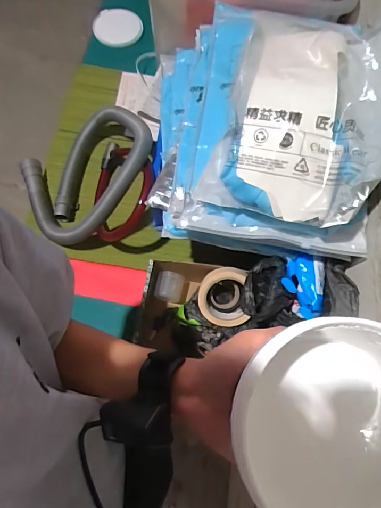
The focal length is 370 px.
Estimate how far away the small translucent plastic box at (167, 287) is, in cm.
71.5
